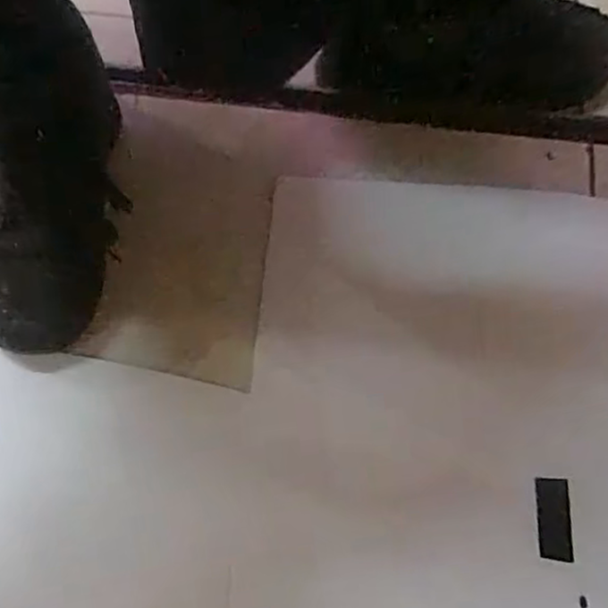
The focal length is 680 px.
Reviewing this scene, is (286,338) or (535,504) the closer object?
(535,504)

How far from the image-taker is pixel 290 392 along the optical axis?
1.797 feet

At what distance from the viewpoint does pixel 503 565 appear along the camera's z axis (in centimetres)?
47.2

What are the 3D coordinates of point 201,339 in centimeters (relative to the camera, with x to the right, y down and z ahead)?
(-8.4, 3.1, 55.8)

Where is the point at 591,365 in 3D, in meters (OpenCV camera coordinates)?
(0.230, 0.052, 0.561)

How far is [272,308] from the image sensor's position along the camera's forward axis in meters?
0.571

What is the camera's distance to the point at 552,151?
669 mm

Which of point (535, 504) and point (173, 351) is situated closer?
point (535, 504)

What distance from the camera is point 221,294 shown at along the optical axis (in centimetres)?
58.1

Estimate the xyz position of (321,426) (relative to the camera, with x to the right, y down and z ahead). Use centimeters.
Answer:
(1.4, 9.9, 53.7)

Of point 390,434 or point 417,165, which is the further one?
point 417,165

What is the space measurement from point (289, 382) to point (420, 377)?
0.346 feet

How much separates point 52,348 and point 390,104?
1.286 feet

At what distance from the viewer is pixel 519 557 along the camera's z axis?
1.551 ft

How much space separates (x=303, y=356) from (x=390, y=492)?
129mm

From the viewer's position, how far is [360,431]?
0.531 meters

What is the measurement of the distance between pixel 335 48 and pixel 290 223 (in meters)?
0.186

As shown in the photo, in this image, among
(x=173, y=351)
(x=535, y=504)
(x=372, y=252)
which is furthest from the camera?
(x=372, y=252)

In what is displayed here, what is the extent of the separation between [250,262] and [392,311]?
0.128m

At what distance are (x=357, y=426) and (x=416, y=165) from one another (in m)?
0.259

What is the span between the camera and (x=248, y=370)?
21.37 inches

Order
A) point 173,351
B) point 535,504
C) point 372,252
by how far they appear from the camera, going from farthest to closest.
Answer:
point 372,252 > point 173,351 > point 535,504

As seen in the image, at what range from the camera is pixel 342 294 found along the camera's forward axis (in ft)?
1.908
